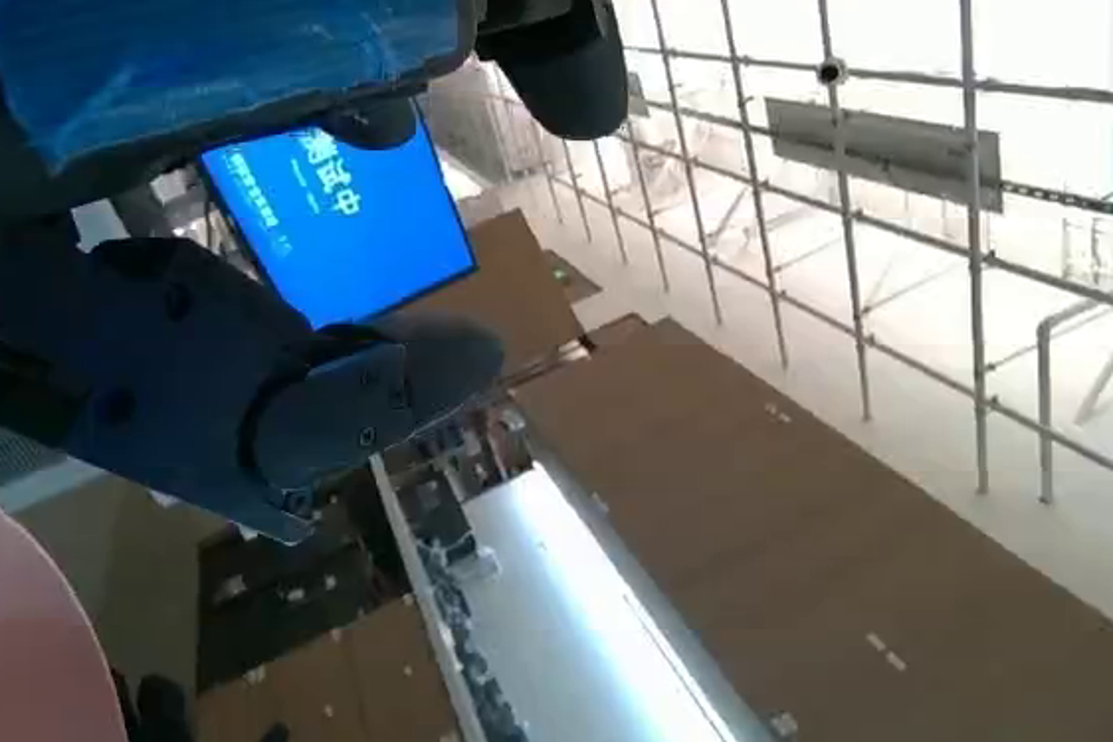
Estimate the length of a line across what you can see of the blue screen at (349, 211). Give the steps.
Actual span ≈ 36.2 cm
Opposite edges: (250, 248), (445, 177)
Span in pixels = √((445 − 250)² + (248 − 177)²) = 208 px
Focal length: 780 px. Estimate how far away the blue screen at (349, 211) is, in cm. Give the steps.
Distance = focal length × actual span ÷ span in pixels = 780 × 36.2 ÷ 208 = 135.8 cm
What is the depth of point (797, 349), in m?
3.590
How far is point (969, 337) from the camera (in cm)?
289.0
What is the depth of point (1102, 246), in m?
2.347
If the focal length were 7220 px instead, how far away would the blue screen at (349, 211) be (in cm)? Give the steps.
Distance = focal length × actual span ÷ span in pixels = 7220 × 36.2 ÷ 208 = 1256.6 cm
